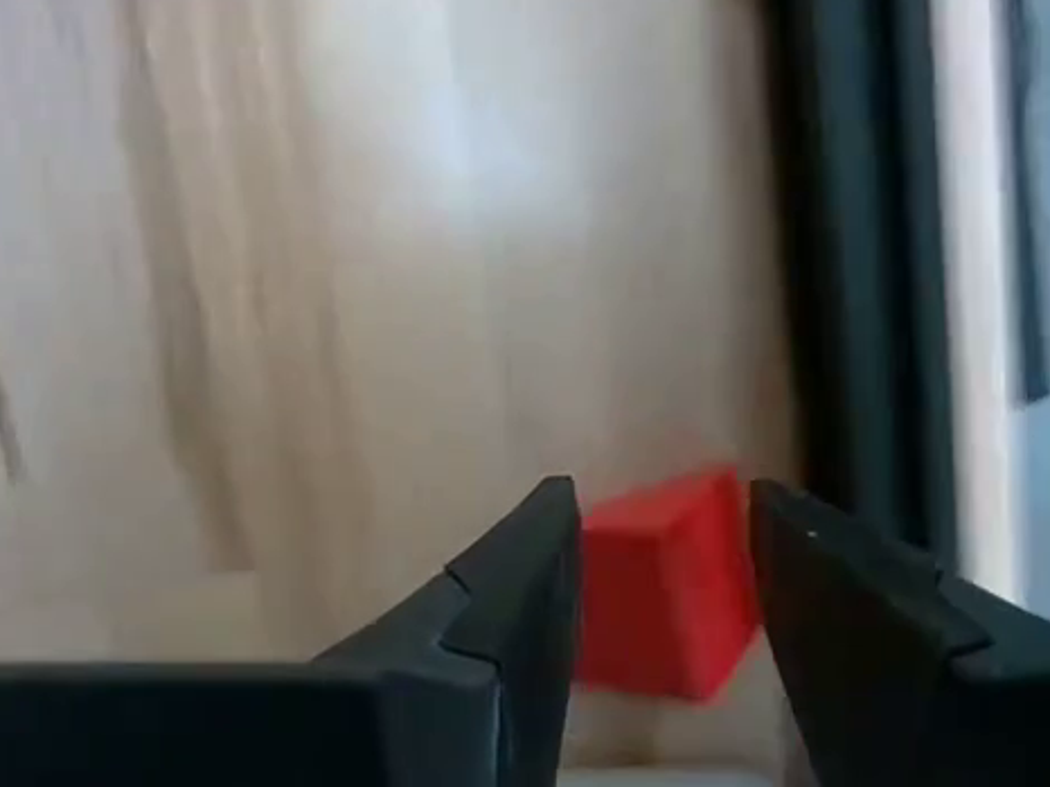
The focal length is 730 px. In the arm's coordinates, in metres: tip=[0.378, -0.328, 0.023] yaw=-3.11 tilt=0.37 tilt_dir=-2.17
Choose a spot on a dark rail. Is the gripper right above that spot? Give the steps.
Dark rail: at (861, 269)
Going straight down, the gripper lands at: (638, 485)
Gap right in the picture ≈ 0.036 m
Gap up in the picture ≈ 0.038 m
Picture right, in the arm's axes = (cos(yaw), sin(yaw)) = (cos(-3.11), sin(-3.11)) = (-1.000, -0.032)
Picture up, in the arm's axes = (-sin(yaw), cos(yaw)) = (0.032, -1.000)
Move = gap right × picture right + gap up × picture up = 0.036 × (-1.000, -0.032) + 0.038 × (0.032, -1.000) = (-0.035, -0.039) m
Target = tip + move = (0.378, -0.328) + (-0.035, -0.039) = (0.343, -0.367) m
Distance to move = √((-0.035)² + (-0.039)²) = 0.052 m
Lined up (within 0.02 m)? 0.052 ≥ 0.02, so no
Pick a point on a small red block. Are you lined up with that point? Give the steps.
Small red block: at (659, 596)
Going straight down, the gripper lands at: (638, 485)
Gap right in the picture ≈ 0.001 m
Gap up in the picture ≈ -0.016 m
Picture right, in the arm's axes = (cos(yaw), sin(yaw)) = (cos(-3.11), sin(-3.11)) = (-1.000, -0.032)
Picture up, in the arm's axes = (-sin(yaw), cos(yaw)) = (0.032, -1.000)
Move = gap right × picture right + gap up × picture up = 0.001 × (-1.000, -0.032) + (-0.016) × (0.032, -1.000) = (-0.002, 0.016) m
Target = tip + move = (0.378, -0.328) + (-0.002, 0.016) = (0.376, -0.312) m
Distance to move = √((-0.002)² + 0.016²) = 0.016 m
Lined up (within 0.02 m)? 0.016 < 0.02, so yes
